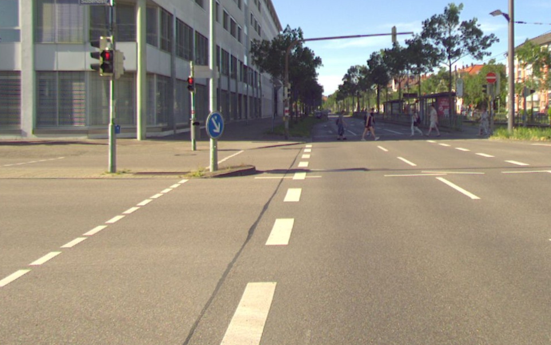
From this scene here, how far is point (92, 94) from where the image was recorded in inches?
1128

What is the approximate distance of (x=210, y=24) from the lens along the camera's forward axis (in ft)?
146

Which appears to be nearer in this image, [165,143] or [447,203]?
[447,203]

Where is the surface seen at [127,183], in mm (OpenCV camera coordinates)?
(-3110, 197, 12574)

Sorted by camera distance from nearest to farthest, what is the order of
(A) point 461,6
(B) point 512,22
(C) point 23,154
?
(C) point 23,154 < (B) point 512,22 < (A) point 461,6

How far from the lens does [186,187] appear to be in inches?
462

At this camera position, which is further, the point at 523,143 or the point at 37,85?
the point at 37,85

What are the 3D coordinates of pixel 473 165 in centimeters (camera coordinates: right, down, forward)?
(543, -17, 1527)

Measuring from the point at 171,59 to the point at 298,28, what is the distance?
37.5 feet

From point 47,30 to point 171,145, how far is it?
8.13m

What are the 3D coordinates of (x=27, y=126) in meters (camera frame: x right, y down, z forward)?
(-11.85, -2.21, 28.41)

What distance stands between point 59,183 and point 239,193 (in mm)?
4519

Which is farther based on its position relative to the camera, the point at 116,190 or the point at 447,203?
the point at 116,190

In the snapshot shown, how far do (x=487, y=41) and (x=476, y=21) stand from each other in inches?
69.8

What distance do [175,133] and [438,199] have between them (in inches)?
1036

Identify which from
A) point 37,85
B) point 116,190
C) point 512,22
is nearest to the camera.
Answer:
point 116,190

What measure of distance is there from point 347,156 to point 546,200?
10.6 meters

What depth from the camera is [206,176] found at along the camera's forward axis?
1307cm

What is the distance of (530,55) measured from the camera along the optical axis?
51218mm

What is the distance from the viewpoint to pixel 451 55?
38999 millimetres

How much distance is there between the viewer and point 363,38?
30.3 m

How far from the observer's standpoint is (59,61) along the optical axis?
28130 mm

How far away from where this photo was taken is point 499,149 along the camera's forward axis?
21.8 metres
